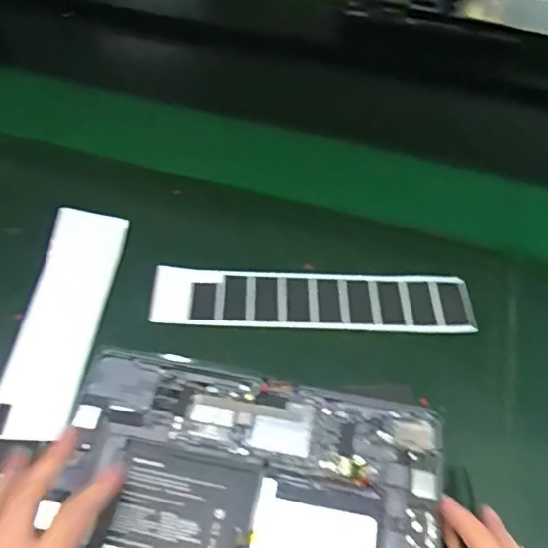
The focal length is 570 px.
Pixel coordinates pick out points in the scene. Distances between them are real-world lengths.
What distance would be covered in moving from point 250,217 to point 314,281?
0.093 m

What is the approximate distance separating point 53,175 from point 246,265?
25.3cm

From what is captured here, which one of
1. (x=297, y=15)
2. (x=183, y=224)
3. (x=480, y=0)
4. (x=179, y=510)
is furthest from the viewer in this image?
(x=480, y=0)

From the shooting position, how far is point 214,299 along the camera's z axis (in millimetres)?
493

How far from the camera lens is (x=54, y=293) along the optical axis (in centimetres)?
46.9

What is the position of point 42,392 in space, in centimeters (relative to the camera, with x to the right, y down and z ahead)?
(-17.5, 8.9, 43.3)

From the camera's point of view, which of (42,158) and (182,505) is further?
(42,158)

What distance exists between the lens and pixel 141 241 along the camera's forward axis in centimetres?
52.8

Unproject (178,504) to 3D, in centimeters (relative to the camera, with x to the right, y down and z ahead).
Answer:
(-6.1, 14.8, 36.8)

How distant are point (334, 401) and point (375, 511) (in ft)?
0.266

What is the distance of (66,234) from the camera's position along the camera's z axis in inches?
19.71

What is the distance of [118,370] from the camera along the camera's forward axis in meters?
0.424

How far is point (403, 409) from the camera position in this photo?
0.418 meters

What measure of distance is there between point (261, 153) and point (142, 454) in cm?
39.8

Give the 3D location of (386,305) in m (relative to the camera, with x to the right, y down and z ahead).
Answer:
(0.097, 0.027, 0.498)

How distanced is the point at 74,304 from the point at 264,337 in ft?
0.520

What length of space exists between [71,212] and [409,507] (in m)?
0.369

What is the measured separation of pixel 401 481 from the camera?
0.384 meters

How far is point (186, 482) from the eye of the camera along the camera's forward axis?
14.86 inches

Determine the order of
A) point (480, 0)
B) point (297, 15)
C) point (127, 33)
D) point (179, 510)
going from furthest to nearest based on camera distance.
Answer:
point (480, 0), point (297, 15), point (127, 33), point (179, 510)

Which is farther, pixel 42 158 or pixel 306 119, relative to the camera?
pixel 306 119

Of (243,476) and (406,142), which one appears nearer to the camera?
(243,476)

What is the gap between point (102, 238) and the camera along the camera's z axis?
1.672 feet
